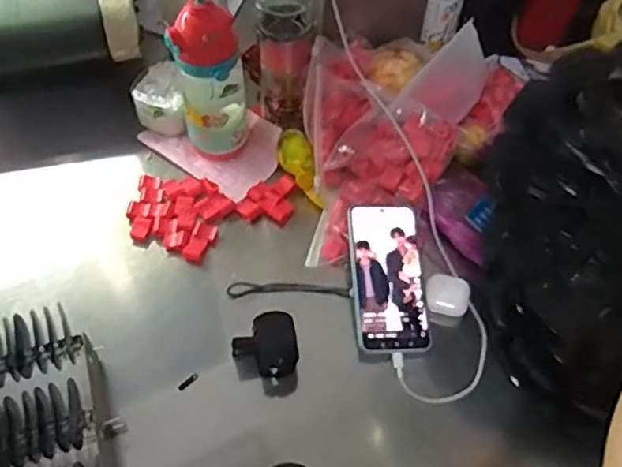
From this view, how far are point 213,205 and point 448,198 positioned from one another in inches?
11.18

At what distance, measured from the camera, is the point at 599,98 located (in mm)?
620

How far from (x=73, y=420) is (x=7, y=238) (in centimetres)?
39.6

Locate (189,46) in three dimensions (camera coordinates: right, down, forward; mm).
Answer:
(-130, -201, 674)

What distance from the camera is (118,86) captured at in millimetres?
841

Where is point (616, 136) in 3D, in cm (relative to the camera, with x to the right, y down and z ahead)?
(30.5, -9.6, 62.7)

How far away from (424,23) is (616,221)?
35.4 centimetres

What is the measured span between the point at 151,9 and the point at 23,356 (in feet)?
1.76

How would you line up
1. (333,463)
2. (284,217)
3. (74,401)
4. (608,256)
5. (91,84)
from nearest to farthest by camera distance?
1. (74,401)
2. (608,256)
3. (284,217)
4. (91,84)
5. (333,463)

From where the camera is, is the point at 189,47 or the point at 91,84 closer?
the point at 189,47

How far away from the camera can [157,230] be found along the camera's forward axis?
72.9cm

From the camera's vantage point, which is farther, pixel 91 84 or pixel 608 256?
pixel 91 84

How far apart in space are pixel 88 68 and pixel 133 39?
0.244 ft

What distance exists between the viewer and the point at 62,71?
81.9 cm

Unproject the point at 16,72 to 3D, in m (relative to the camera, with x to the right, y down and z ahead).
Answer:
(-0.379, -0.207, 0.809)

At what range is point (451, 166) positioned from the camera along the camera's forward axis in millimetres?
774

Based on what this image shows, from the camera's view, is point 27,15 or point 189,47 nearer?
point 189,47

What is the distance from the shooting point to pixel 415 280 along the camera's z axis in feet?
2.19

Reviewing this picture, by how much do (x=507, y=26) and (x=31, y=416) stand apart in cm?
81.1

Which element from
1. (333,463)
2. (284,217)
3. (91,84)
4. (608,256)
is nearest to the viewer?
(608,256)

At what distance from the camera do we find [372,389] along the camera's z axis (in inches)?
49.22

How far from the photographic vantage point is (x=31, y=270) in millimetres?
868

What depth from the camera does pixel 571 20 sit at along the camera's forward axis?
0.90 m
